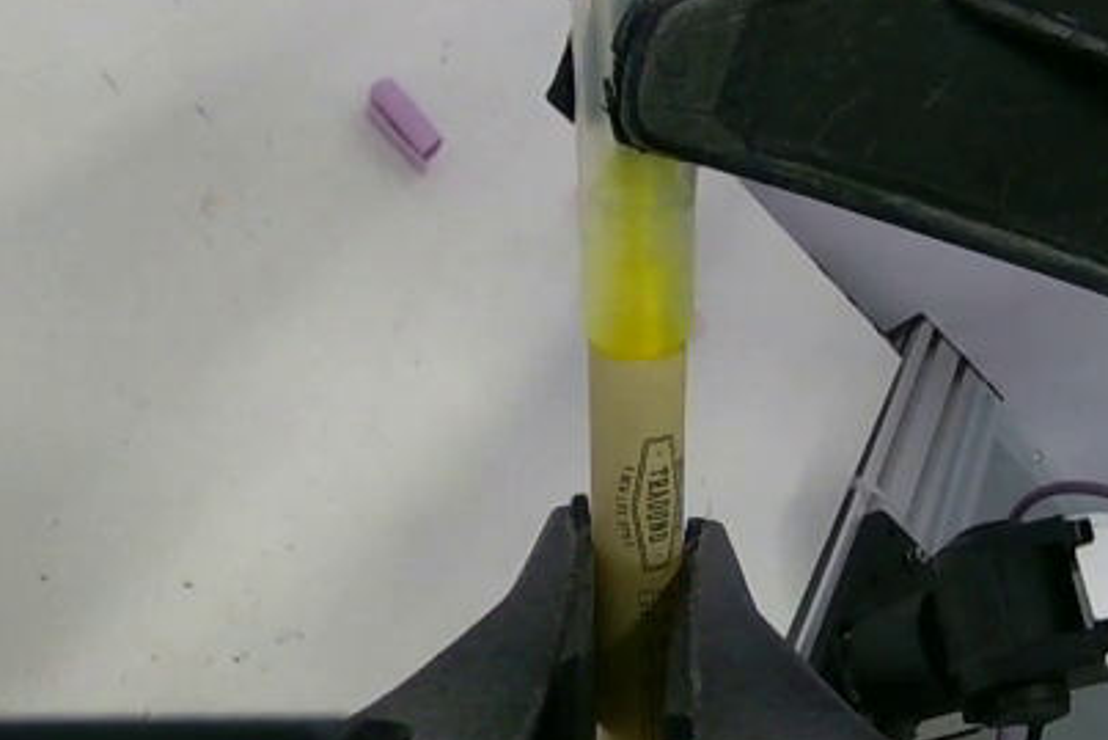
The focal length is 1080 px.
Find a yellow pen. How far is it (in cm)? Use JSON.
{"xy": [636, 196], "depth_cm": 10.5}
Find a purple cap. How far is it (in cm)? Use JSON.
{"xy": [391, 108], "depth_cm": 51.5}
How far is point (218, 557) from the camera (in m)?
0.392
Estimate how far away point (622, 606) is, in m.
0.124
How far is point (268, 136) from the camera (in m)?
0.479
